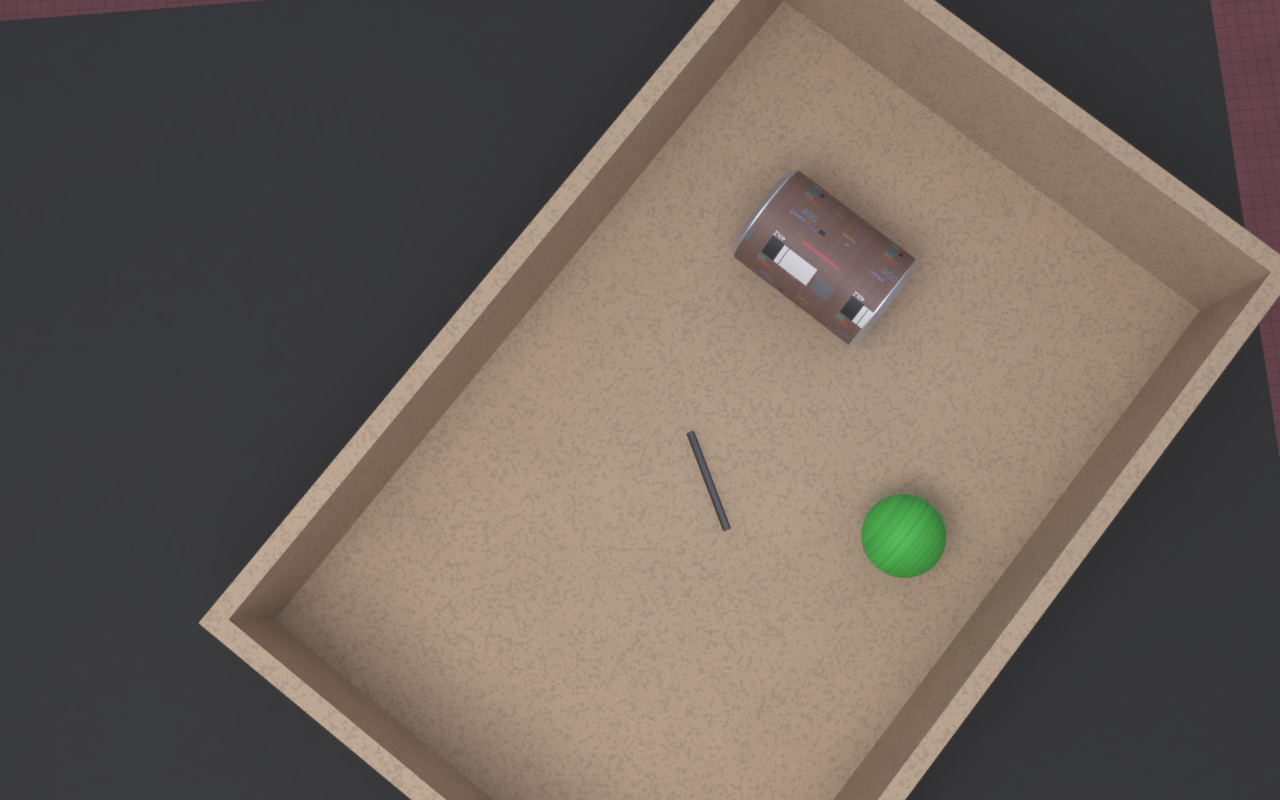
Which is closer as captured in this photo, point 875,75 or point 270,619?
point 270,619

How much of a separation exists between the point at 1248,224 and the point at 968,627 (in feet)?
3.074

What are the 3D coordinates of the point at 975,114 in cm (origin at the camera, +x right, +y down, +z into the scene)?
(23.4, -19.9, 101.7)

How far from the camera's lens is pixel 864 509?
3.334 ft

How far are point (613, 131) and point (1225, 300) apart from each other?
429 mm

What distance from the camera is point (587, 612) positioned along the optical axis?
1005mm

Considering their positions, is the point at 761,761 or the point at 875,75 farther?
the point at 875,75

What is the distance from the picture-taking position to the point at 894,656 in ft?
3.284

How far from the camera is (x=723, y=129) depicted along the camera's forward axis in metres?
1.057

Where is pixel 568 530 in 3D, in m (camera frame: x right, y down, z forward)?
(-0.050, 0.091, 1.013)

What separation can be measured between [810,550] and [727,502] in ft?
0.218

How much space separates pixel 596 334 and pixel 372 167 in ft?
0.670

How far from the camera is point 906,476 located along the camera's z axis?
1020 millimetres

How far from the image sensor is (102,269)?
1.042 meters

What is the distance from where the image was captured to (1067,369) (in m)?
1.032

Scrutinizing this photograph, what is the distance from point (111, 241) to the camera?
104.5cm

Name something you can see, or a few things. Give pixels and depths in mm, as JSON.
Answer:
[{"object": "ball", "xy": [903, 535], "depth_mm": 958}]
